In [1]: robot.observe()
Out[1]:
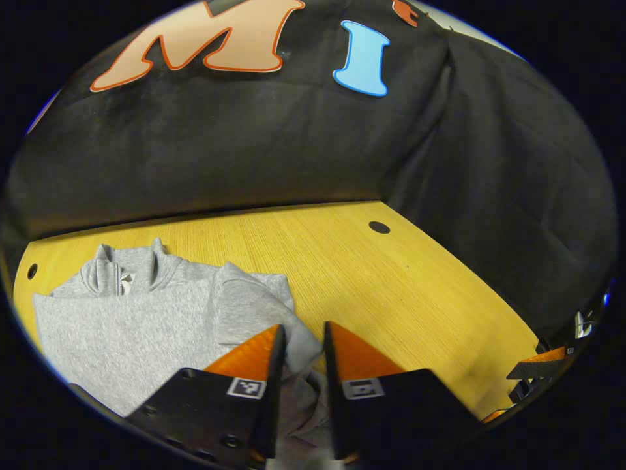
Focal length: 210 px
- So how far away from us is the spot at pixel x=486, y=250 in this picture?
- about 43.7 centimeters
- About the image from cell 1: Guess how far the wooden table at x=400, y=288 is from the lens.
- about 29.3 centimeters
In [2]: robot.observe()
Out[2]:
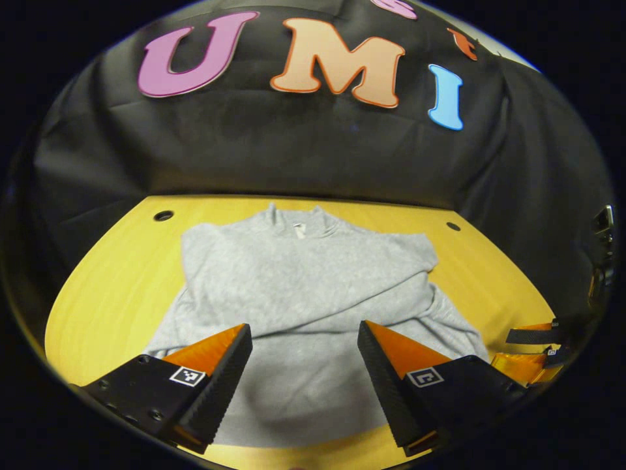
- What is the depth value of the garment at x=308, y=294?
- about 23.9 centimeters
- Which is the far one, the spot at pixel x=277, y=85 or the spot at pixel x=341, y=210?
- the spot at pixel x=341, y=210
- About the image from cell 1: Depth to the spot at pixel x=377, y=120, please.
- about 38.8 centimeters
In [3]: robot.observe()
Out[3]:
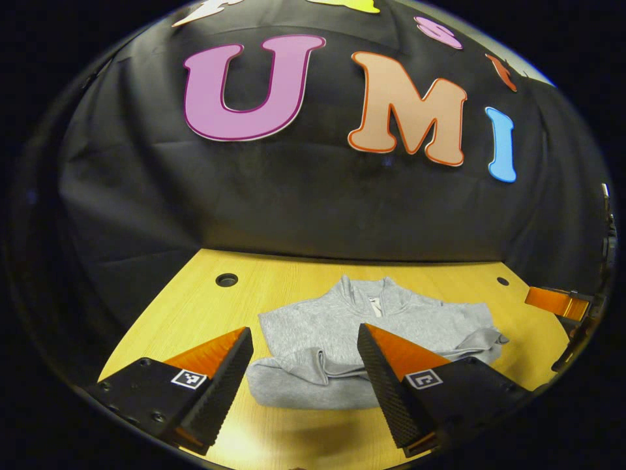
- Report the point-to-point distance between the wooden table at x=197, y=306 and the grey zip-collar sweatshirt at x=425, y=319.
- about 43.8 centimeters
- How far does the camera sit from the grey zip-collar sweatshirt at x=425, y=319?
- about 32.7 centimeters
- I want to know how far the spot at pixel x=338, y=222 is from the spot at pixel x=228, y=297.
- about 29.7 centimeters
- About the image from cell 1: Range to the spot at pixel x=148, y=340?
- about 13.5 centimeters
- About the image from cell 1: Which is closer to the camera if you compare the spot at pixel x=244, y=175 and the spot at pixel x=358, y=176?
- the spot at pixel x=244, y=175
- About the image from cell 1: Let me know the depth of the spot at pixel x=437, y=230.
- about 56.5 centimeters
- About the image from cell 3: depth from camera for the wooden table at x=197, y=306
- about 32.8 centimeters
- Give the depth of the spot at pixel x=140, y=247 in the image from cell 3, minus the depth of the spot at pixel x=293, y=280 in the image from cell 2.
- 16.6 centimeters
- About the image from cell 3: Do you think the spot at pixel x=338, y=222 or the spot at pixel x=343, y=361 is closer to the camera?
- the spot at pixel x=343, y=361
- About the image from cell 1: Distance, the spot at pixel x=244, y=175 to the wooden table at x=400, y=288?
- about 33.5 centimeters
